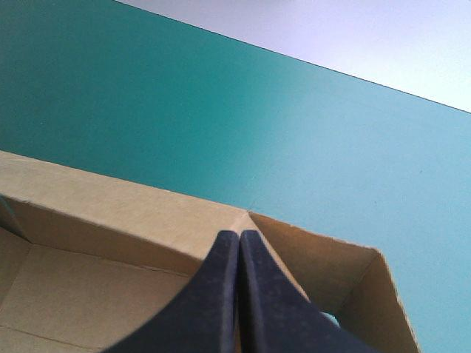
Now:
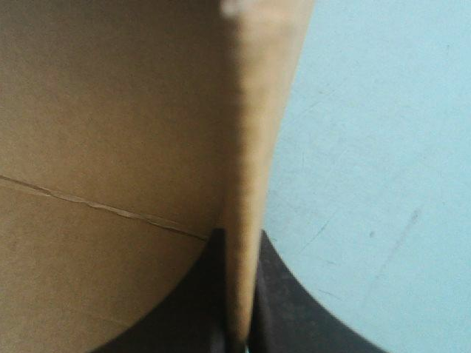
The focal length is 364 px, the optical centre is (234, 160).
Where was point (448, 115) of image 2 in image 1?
[383, 245]
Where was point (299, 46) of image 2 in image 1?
[280, 216]
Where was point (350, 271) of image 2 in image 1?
out of view
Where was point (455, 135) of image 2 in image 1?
[391, 258]
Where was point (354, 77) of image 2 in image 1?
[318, 229]
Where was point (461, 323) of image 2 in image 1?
out of view
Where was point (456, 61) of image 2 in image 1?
[380, 210]
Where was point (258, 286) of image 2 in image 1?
on the gripper
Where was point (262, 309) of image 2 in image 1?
on the gripper
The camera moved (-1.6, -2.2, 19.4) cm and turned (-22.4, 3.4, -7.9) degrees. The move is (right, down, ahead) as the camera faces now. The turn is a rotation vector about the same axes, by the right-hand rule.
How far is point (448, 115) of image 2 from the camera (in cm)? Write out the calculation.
In image 1: (383, 245)
Lens distortion: small
Without the rotation = (383, 245) rotated by (22.4, -3.4, 7.9) degrees = (352, 118)
Shift in x = 352 - 448 = -96 px
Pixels from centre = 352 - 234 = 118 px
Depth = (focal length × move right - pixels from centre × move ahead) / shift = (364 × (-1.6) - 118 × 19.4) / (-96) = (-582.4 - 2289.2) / (-96) = -2871.6 / (-96) = 29.9 cm
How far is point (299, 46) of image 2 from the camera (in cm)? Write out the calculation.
In image 1: (280, 216)
Lens distortion: small
Without the rotation = (280, 216) rotated by (22.4, -3.4, 7.9) degrees = (260, 77)
Shift in x = 260 - 299 = -39 px
Pixels from centre = 260 - 234 = 26 px
Depth = (focal length × move right - pixels from centre × move ahead) / shift = (364 × (-1.6) - 26 × 19.4) / (-39) = (-582.4 - 504.4) / (-39) = -1086.8 / (-39) = 27.9 cm
